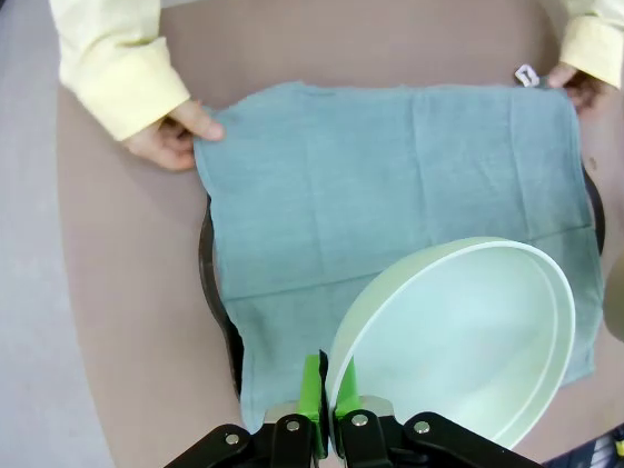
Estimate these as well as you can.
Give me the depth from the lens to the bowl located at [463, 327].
It's 0.177 meters away.
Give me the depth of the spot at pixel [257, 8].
It's 0.384 meters away.
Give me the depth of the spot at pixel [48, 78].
It's 1.069 meters away.
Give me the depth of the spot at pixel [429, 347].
It's 0.178 meters away.
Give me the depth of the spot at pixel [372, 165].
It's 0.387 meters away.
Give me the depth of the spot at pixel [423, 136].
It's 0.394 meters away.
